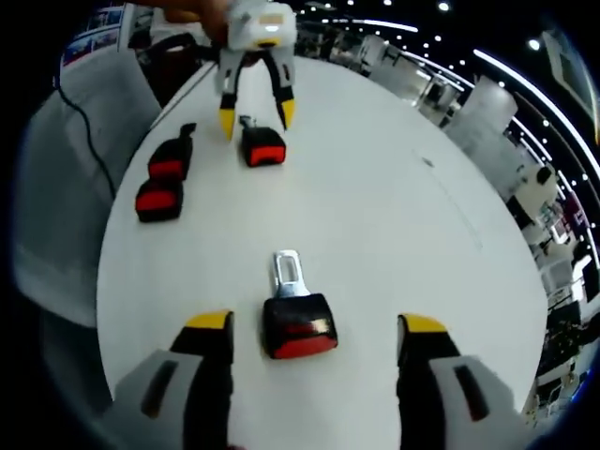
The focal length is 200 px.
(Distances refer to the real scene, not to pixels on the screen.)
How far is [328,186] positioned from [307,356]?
0.653 ft

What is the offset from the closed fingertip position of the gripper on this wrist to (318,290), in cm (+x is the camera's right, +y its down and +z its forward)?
(0.6, -0.9, 4.6)

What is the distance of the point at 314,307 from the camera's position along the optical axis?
0.425 ft

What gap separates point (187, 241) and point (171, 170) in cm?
9.0

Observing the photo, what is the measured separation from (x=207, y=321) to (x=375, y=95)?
107.3cm

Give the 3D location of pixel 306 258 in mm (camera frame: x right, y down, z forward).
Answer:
(-1, 26, 187)

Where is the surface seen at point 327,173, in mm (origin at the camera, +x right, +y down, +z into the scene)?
(29, -79, 268)

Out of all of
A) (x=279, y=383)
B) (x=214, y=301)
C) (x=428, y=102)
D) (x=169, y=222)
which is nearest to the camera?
(x=279, y=383)

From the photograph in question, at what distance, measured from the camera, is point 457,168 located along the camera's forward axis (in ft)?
1.679

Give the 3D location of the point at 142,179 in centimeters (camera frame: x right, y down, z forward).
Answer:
(-21.1, -6.6, 18.6)

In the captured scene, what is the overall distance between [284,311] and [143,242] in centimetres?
15.4

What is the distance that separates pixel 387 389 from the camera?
0.127 metres

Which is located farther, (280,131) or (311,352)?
(280,131)

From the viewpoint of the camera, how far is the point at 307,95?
47.4 cm

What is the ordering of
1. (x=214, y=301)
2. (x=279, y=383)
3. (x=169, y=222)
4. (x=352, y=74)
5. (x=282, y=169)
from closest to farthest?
(x=279, y=383) → (x=214, y=301) → (x=169, y=222) → (x=282, y=169) → (x=352, y=74)

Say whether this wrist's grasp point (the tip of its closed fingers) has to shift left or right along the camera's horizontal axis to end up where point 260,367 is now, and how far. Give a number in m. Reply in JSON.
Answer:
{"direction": "left", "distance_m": 0.039}

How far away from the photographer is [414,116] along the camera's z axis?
76.8 centimetres

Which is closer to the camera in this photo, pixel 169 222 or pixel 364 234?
pixel 169 222

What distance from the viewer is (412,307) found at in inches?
7.17

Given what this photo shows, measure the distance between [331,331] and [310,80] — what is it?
833mm

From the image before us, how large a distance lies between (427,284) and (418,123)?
31.98 inches

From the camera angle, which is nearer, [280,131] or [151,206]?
[151,206]

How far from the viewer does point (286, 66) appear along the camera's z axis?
19.9cm

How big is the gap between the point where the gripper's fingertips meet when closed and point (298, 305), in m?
0.015

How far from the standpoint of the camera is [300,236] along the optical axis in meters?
0.199

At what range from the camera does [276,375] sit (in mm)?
121

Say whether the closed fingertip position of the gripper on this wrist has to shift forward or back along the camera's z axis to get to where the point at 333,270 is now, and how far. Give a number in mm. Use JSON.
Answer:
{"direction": "forward", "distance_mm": 61}
